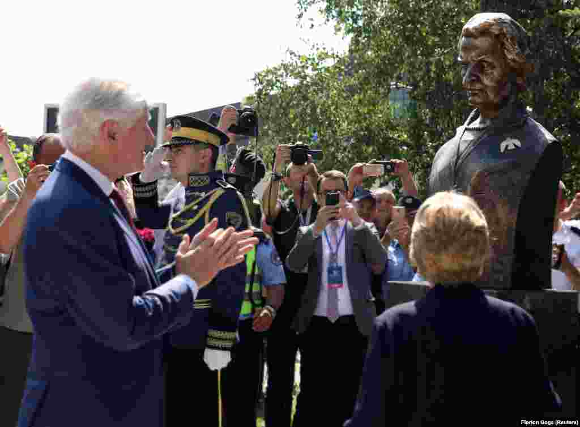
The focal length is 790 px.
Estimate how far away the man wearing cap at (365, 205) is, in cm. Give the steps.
Endpoints: (364, 188), (364, 220)
True size: about 27.4 cm
Size in pixels = 220 - 188 = 32 px
Depth = focal length * true size / size in pixels = 790 * 27.4 / 32 = 676.4 cm
